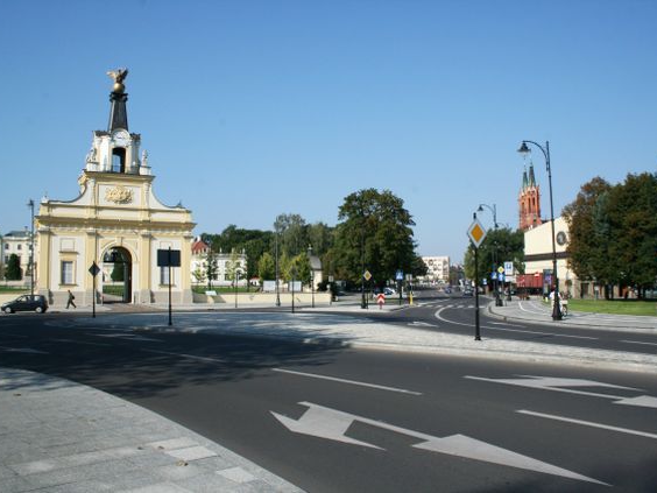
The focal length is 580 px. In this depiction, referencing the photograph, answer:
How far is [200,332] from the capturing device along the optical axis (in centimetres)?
2269

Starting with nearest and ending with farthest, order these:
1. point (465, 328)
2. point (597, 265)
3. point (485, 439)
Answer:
point (485, 439) < point (465, 328) < point (597, 265)

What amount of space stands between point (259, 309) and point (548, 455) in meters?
41.2

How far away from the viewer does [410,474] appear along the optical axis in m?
5.34

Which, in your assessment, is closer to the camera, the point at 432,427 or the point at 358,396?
the point at 432,427

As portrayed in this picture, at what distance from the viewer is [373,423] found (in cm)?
724

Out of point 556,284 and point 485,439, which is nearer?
point 485,439

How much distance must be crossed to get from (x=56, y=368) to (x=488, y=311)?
35.3m

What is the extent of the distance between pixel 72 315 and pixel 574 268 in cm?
5457

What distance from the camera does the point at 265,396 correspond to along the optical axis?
9.10m

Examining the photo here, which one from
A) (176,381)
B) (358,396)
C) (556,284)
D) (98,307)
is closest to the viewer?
(358,396)

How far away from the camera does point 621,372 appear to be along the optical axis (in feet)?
37.3

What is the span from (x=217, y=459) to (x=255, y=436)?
1222mm

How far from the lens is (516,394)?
9.00 meters

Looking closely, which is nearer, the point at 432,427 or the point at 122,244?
the point at 432,427

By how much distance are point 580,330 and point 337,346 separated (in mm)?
12023

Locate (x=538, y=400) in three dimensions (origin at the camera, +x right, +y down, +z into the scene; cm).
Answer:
(309, 226, 853)

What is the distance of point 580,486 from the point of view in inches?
195

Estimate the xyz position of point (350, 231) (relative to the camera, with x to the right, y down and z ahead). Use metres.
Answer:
(2.60, -1.83, 70.24)

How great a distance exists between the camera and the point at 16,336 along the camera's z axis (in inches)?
864

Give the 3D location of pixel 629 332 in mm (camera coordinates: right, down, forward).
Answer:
(11550, 3308, 22251)

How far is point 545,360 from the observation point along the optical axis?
12824 mm

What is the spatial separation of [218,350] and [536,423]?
35.1ft
